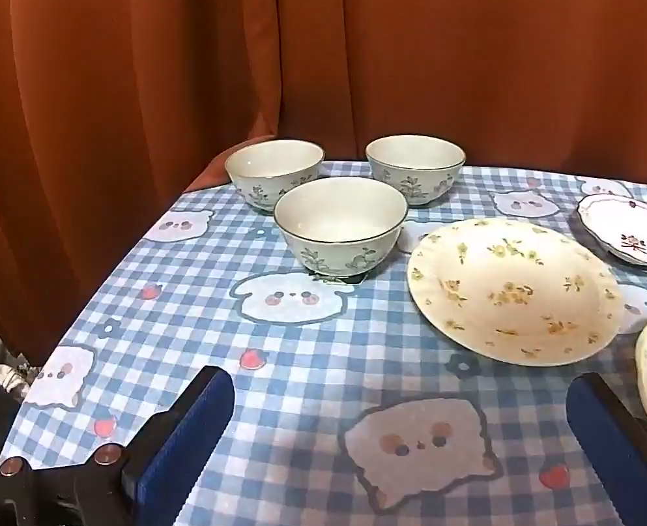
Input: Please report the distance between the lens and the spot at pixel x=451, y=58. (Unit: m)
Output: 0.508 m
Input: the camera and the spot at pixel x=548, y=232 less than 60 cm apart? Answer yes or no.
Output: yes
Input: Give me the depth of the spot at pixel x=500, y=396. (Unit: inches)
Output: 10.8 in
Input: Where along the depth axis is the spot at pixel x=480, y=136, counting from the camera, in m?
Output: 0.578 m
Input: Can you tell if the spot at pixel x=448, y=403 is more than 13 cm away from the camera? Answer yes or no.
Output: yes
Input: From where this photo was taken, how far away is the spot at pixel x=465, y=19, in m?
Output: 0.464 m
